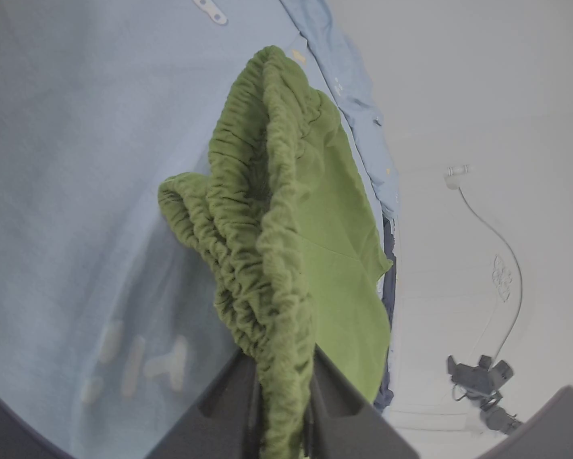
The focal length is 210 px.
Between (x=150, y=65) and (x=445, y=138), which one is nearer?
(x=150, y=65)

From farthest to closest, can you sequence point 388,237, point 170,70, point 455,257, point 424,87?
point 424,87 → point 455,257 → point 388,237 → point 170,70

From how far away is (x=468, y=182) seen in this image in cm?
101.4

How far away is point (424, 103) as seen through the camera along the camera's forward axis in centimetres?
124.5

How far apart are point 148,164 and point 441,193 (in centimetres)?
142.4

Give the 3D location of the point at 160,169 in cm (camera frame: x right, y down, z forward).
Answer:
(-5.7, -2.7, 8.3)

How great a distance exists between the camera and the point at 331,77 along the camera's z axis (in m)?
0.390

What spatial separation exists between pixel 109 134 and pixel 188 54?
0.081 metres

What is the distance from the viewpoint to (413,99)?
124.4cm

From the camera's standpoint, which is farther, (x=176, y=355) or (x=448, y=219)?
(x=448, y=219)

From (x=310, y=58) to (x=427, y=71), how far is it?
1363mm

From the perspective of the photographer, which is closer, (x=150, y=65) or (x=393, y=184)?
(x=150, y=65)

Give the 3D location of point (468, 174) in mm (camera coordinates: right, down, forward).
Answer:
(1135, -342, 1037)

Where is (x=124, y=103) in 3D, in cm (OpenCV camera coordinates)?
(-7.1, -5.6, 6.8)

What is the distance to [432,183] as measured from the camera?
114.7cm

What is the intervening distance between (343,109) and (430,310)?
0.941 metres

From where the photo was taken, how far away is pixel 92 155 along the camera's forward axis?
5.8 centimetres

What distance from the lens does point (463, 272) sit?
82.5 centimetres

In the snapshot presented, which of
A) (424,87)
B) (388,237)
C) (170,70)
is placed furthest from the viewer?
(424,87)

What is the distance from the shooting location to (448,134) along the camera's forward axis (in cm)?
129.5

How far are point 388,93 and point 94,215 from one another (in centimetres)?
174.2

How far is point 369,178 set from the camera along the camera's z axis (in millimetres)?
651

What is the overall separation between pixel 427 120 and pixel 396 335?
1.561 m
